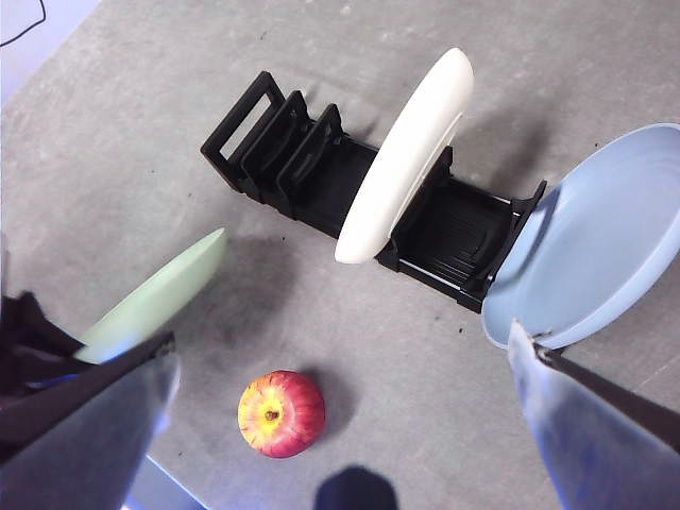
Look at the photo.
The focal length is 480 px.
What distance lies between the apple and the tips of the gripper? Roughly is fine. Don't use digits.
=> Two hundred eighty-four millimetres
